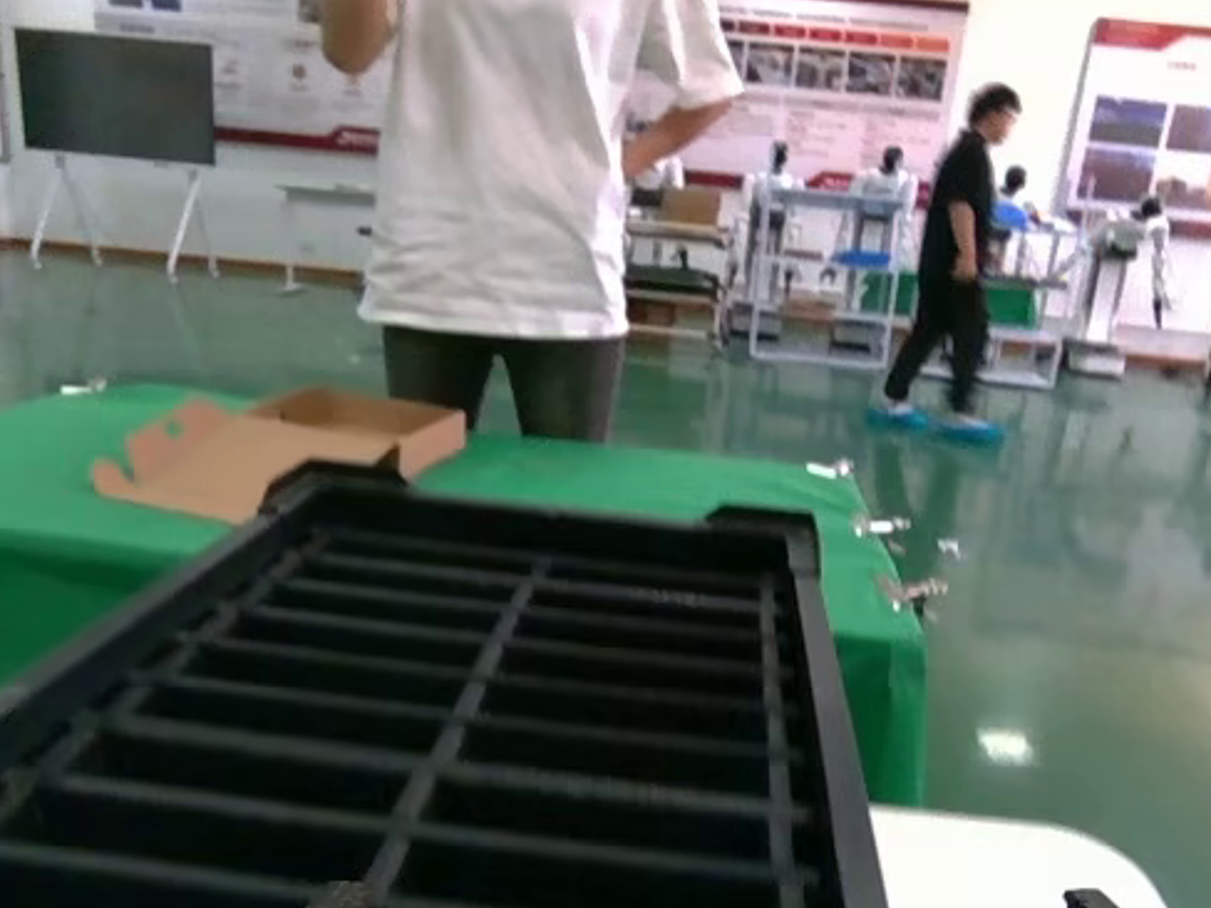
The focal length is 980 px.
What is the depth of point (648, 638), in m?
0.52
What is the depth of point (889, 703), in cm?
89.7
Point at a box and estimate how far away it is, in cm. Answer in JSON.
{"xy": [207, 462], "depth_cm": 110.7}
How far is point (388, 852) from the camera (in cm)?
33.3
